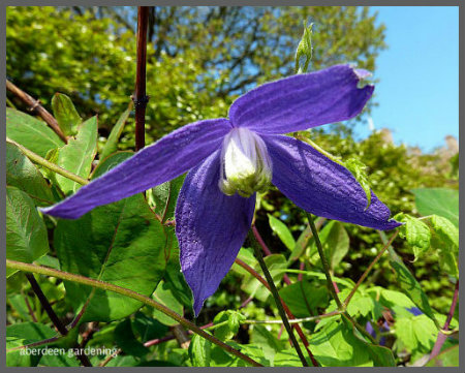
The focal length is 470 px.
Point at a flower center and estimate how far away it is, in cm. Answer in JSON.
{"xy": [244, 163], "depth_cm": 9.9}
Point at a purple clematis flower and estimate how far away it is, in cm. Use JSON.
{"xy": [244, 171], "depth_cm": 9.9}
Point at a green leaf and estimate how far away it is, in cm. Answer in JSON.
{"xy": [113, 254], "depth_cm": 10.3}
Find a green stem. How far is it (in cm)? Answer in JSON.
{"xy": [128, 294], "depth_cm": 9.4}
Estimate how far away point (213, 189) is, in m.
0.109
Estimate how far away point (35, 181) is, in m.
0.108
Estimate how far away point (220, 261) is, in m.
0.106
